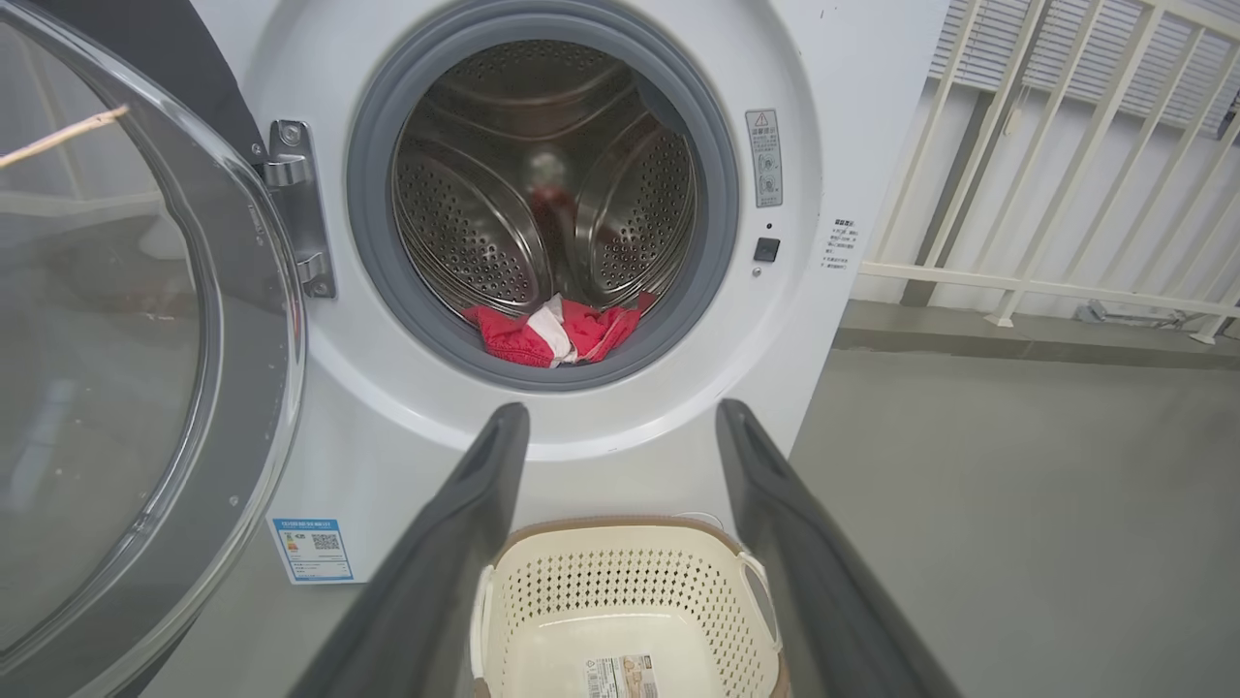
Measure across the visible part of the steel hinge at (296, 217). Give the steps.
Actual size ~ 13.9 cm
Endpoints: (280, 121), (310, 296)
Size in pixels = sqrt((310 - 280)**2 + (296 - 121)**2) = 178 px
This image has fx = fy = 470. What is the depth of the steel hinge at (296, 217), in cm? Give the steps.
Distance = focal length * actual size / size in pixels = 470 * 13.9 / 178 = 36.7 cm
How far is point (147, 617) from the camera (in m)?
0.23
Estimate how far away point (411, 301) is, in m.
0.43
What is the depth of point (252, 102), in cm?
33.0
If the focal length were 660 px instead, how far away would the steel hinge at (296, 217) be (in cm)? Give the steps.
Distance = focal length * actual size / size in pixels = 660 * 13.9 / 178 = 51.5 cm
